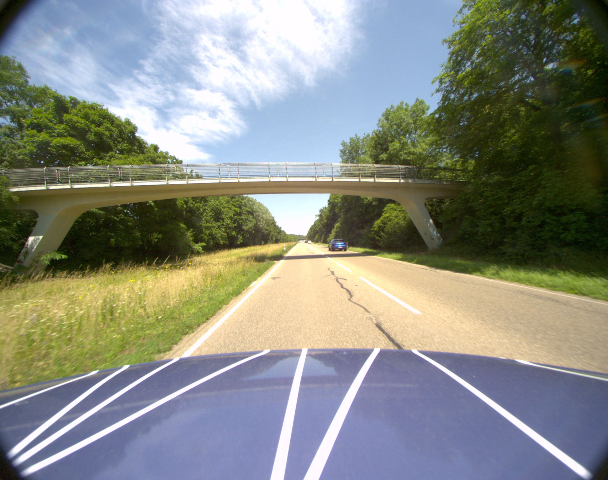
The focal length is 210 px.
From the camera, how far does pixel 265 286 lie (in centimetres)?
805

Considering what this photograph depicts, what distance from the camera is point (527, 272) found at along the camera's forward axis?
827 cm

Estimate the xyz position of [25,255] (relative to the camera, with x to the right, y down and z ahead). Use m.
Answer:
(-17.78, 0.85, 13.58)

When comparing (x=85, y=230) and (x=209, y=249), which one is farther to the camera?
(x=209, y=249)

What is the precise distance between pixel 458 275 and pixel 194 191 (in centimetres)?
1628

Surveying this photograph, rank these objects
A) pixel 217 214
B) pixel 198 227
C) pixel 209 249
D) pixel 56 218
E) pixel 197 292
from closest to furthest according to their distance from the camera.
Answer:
pixel 197 292
pixel 56 218
pixel 198 227
pixel 209 249
pixel 217 214

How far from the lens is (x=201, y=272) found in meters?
9.07

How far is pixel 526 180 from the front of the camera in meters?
10.4

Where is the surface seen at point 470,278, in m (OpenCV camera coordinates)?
(6.37, 1.40, 8.23)

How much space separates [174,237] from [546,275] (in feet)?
101

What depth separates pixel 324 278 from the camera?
937 centimetres

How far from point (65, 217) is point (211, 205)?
2441 cm

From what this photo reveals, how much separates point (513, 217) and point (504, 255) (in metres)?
3.11

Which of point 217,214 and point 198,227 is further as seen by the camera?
point 217,214

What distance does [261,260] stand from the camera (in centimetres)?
1865

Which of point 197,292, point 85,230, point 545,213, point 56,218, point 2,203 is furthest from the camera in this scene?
point 85,230

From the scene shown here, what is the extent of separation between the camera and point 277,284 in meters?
8.21

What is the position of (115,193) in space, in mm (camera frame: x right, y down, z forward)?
(-12667, -3291, 14224)

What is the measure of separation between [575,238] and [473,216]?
7.97 m

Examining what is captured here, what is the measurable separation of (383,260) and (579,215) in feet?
30.9

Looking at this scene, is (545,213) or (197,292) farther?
(545,213)

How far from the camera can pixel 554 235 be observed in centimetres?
950

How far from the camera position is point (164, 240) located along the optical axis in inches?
1032
